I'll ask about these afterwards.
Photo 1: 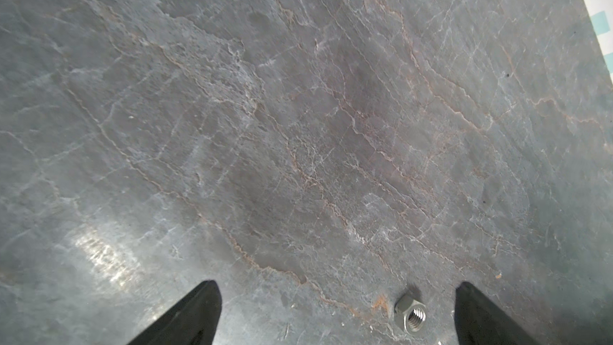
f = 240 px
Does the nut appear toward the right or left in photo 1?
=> right
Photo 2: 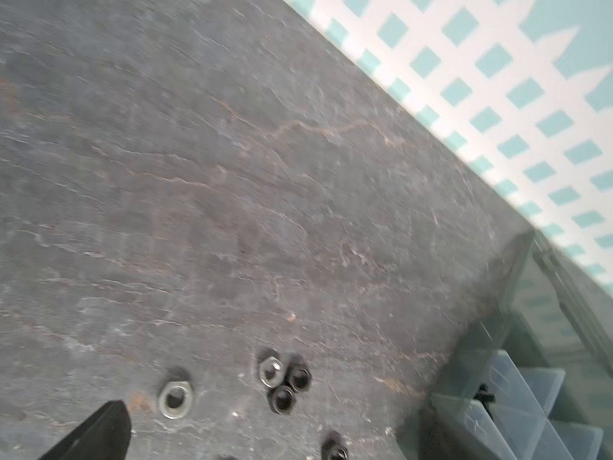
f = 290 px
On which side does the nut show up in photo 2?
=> left
